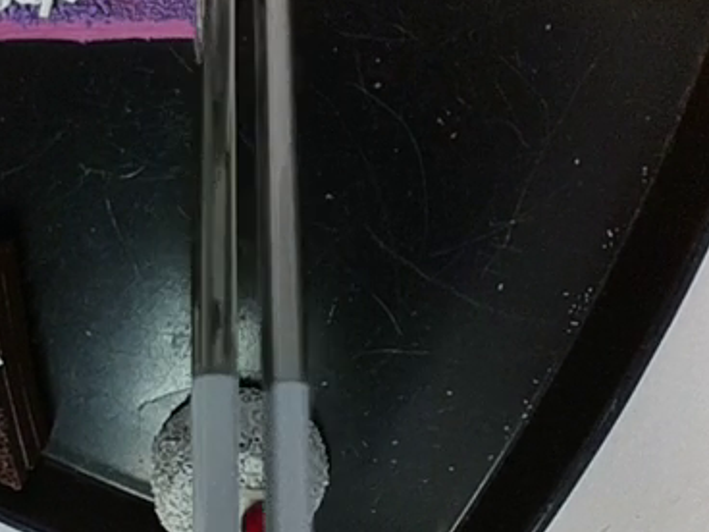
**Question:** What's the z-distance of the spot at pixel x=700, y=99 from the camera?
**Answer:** about 18.9 centimeters

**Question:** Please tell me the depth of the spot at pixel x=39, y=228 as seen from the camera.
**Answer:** about 18.4 centimeters

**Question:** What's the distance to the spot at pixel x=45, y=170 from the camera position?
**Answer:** about 18.0 centimeters

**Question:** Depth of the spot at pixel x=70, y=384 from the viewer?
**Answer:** about 19.6 centimeters

